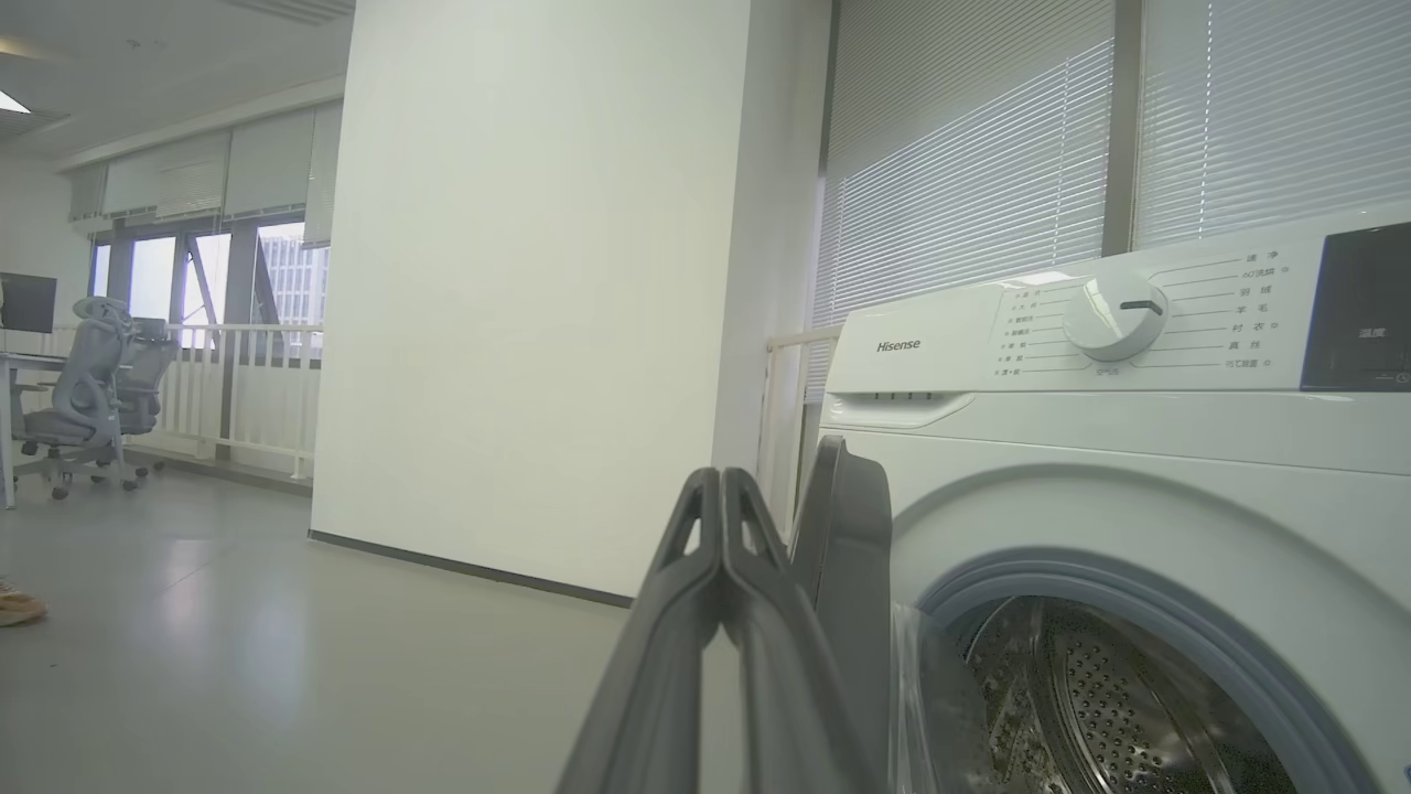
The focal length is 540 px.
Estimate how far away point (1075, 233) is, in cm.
128.9
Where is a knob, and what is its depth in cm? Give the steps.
Pixel: (1115, 318)
Opposite edges: (1083, 286), (1148, 345)
Size in the image = √((1148 − 1083)² + (345 − 286)²) = 88 px
True size ≈ 6.3 cm
Distance = focal length × true size ÷ size in the image = 540 × 6.3 ÷ 88 = 38.7 cm
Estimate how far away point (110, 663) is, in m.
1.261
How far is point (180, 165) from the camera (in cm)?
372.1
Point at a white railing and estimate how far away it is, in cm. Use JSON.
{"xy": [786, 420], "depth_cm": 205.7}
